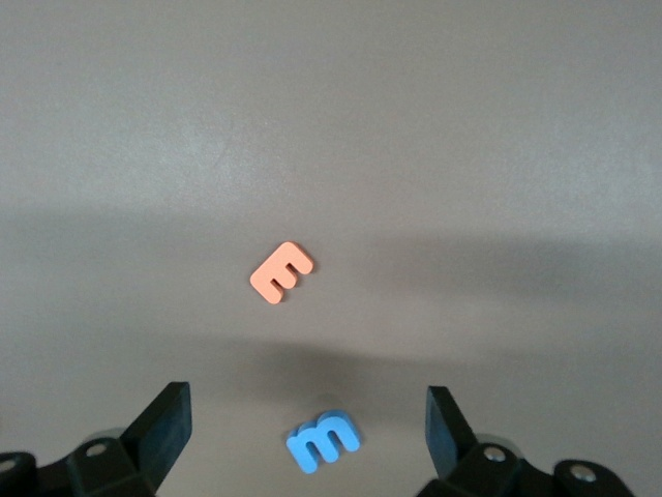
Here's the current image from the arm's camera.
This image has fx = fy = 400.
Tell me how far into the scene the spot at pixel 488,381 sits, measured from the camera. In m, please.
0.219 m
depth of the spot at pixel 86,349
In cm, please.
23.2 cm
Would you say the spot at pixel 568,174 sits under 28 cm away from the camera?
yes
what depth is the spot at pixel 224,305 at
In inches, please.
8.8 in
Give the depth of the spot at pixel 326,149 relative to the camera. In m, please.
0.211 m
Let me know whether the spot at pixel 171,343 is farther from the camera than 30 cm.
no
